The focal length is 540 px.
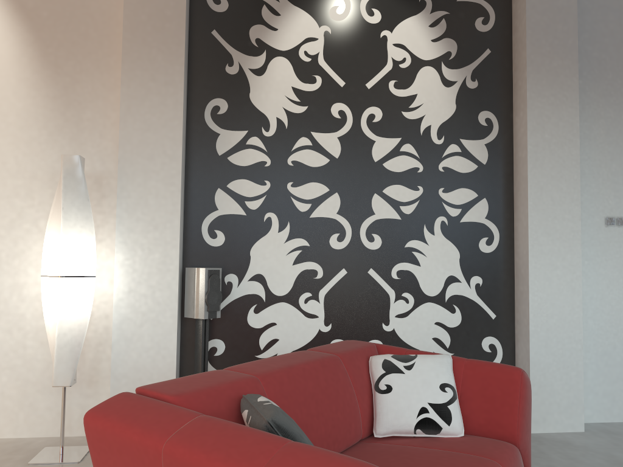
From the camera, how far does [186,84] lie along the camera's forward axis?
3705mm

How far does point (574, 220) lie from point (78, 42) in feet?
12.0

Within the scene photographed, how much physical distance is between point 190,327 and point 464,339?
195cm

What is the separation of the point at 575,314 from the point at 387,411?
6.85ft

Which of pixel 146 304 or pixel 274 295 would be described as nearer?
pixel 146 304

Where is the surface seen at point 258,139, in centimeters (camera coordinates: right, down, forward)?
(-37, -66, 379)

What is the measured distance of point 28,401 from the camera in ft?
11.5

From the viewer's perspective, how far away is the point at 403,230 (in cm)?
389

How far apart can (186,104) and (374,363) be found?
2235mm

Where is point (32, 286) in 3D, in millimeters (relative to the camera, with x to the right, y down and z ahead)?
(-1834, 350, 3547)

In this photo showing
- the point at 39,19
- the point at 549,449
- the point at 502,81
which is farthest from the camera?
the point at 502,81

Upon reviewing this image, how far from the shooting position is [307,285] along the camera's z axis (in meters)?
3.78

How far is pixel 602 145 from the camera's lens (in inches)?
163

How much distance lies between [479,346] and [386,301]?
767mm

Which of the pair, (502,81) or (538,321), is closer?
(538,321)

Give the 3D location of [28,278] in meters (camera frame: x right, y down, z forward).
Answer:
(-1.86, 0.29, 3.55)

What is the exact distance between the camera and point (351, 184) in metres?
3.86

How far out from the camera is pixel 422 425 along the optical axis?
92.9 inches

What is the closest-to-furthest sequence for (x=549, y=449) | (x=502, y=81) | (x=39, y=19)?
1. (x=549, y=449)
2. (x=39, y=19)
3. (x=502, y=81)

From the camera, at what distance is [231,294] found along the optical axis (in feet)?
12.2

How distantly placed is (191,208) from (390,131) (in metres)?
1.53

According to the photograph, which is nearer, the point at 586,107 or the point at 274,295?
the point at 274,295

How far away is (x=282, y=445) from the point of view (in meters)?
1.34
